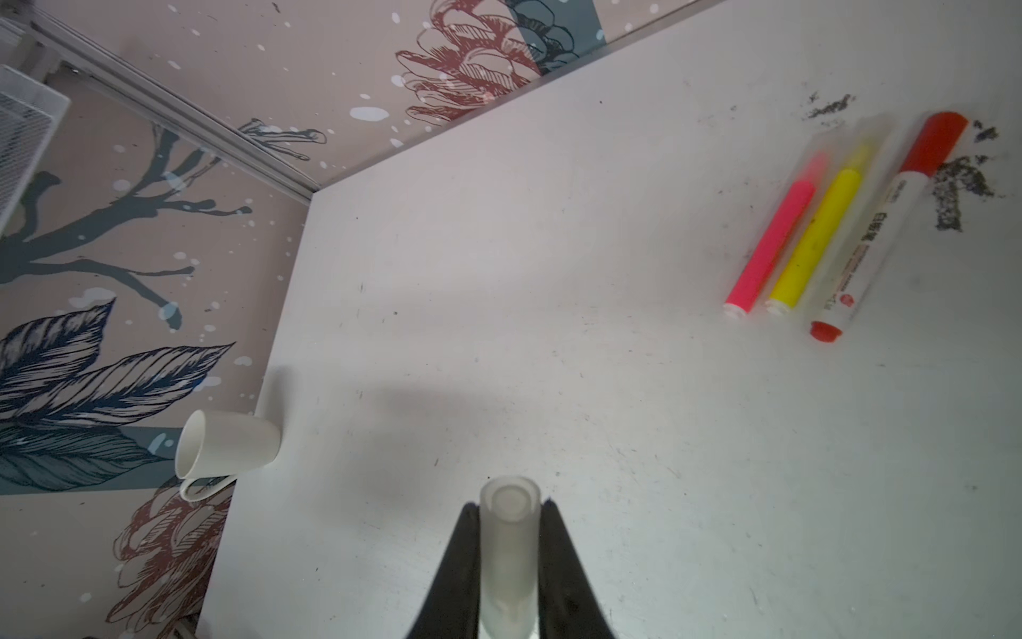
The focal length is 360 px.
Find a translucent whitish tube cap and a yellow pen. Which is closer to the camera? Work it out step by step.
Translucent whitish tube cap: at (509, 498), depth ~ 9.1 cm
Yellow pen: at (789, 287), depth ~ 23.6 cm
Comparison: 9.1 < 23.6
Closer to the camera: translucent whitish tube cap
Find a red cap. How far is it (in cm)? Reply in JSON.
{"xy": [821, 331], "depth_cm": 22.2}
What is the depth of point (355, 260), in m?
0.567
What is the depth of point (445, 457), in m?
0.368
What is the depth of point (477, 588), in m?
0.067
